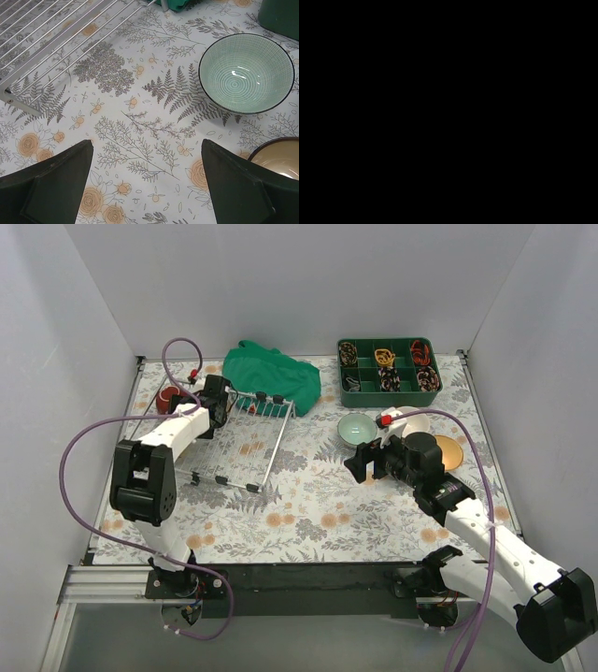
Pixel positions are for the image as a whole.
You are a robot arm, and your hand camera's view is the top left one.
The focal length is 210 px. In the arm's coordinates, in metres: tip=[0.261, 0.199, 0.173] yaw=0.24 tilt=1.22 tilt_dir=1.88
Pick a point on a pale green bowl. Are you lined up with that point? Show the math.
Pale green bowl: pixel (246, 74)
Going straight down, the gripper lands at: (168, 168)
Error right in the picture ≈ 0.118 m
Error up in the picture ≈ 0.128 m
Picture right, in the arm's axes = (cos(yaw), sin(yaw)) = (cos(0.24), sin(0.24)) = (0.971, 0.238)
Picture up, in the arm's axes = (-sin(yaw), cos(yaw)) = (-0.238, 0.971)
Move = error right × picture right + error up × picture up = 0.118 × (0.971, 0.238) + 0.128 × (-0.238, 0.971) = (0.084, 0.152) m
Goal = tip + move = (0.261, 0.199) + (0.084, 0.152) = (0.345, 0.351) m
Distance to move = √(0.084² + 0.152²) = 0.174 m
Lined up (within 0.02 m)? 0.174 ≥ 0.02, so no
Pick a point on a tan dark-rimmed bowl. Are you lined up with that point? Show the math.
Tan dark-rimmed bowl: pixel (286, 160)
Going straight down, the gripper lands at: (168, 168)
Error right in the picture ≈ 0.142 m
Error up in the picture ≈ 0.003 m
Picture right, in the arm's axes = (cos(yaw), sin(yaw)) = (cos(0.24), sin(0.24)) = (0.971, 0.238)
Picture up, in the arm's axes = (-sin(yaw), cos(yaw)) = (-0.238, 0.971)
Move = error right × picture right + error up × picture up = 0.142 × (0.971, 0.238) + 0.003 × (-0.238, 0.971) = (0.137, 0.037) m
Goal = tip + move = (0.261, 0.199) + (0.137, 0.037) = (0.398, 0.236) m
Distance to move = √(0.137² + 0.037²) = 0.142 m
Lined up (within 0.02 m)? 0.142 ≥ 0.02, so no
